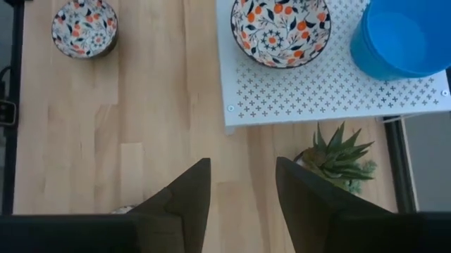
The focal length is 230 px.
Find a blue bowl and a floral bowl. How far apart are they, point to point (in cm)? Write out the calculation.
Blue bowl: pixel (402, 39), depth ~ 31.6 cm
Floral bowl: pixel (280, 28), depth ~ 32.0 cm
Gap in the image plane ~ 17.1 cm
Depth gap = 32.0 - 31.6 = 0.4 cm
Total distance = sqrt(gap in the image plane**2 + depth gap**2) = sqrt(17.1**2 + 0.4**2) = 17.1 cm
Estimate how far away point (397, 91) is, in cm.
32.0
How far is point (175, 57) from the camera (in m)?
0.465
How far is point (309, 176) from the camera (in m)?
0.083
